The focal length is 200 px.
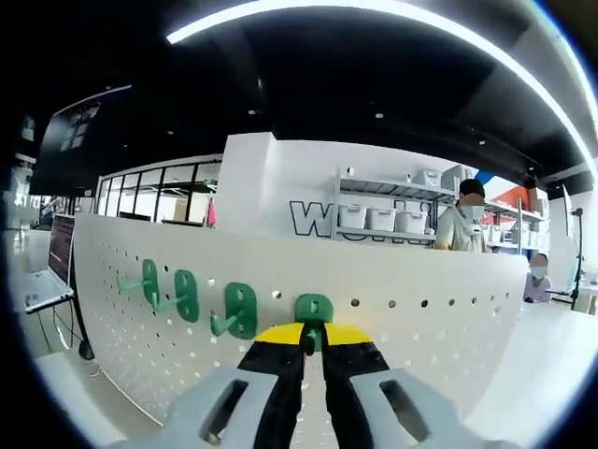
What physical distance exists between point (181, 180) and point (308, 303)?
436.3 centimetres

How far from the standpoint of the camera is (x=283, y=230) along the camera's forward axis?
262.3 centimetres

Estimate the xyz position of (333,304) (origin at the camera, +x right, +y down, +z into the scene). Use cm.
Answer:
(1.6, 4.8, 12.1)

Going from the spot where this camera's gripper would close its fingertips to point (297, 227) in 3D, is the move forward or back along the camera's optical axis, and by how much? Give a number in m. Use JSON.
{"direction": "forward", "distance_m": 2.486}

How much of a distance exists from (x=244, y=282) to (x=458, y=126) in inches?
119.82

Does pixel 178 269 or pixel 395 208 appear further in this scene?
pixel 395 208

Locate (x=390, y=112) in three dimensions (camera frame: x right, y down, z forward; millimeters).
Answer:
(1016, -1467, 2018)

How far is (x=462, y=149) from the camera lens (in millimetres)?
2172

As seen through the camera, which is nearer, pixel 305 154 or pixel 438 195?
pixel 438 195

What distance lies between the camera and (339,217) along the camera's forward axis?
2.043 m

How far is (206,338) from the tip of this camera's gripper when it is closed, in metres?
0.101

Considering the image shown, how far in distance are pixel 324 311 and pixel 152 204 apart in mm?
5024

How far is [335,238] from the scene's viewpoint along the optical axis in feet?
6.882

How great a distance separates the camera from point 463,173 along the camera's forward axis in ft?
6.644

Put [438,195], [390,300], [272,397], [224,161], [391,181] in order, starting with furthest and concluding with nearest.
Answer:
[224,161] → [438,195] → [391,181] → [390,300] → [272,397]

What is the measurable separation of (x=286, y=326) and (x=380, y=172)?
276.4 cm

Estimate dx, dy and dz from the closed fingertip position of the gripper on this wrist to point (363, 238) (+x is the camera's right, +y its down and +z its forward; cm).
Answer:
(61.8, 4.2, 212.4)

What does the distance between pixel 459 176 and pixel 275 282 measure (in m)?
2.881

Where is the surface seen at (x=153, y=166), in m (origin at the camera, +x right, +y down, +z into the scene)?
(-3.662, -1.503, 3.422)

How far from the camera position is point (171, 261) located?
0.440ft

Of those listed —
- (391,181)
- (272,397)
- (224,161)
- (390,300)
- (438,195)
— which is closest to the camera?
(272,397)

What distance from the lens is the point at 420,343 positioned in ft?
0.374

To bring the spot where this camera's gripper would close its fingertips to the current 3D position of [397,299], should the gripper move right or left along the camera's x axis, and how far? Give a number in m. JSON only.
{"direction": "right", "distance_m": 0.048}

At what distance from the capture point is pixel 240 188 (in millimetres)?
2508

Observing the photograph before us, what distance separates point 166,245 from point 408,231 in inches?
86.00

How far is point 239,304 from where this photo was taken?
12.6 cm

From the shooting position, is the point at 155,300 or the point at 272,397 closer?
the point at 272,397
